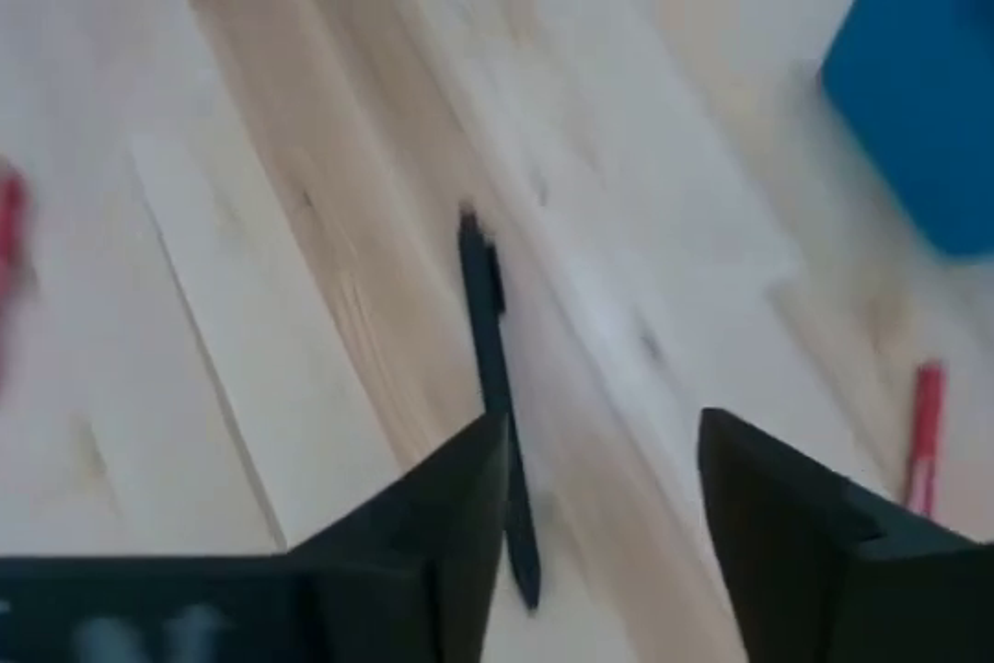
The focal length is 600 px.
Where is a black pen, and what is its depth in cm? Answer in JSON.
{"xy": [477, 251], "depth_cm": 22.5}
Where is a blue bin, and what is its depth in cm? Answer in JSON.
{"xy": [956, 85], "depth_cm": 20.4}
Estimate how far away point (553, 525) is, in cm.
20.8
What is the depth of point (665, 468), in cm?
21.6
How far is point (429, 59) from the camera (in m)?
0.248
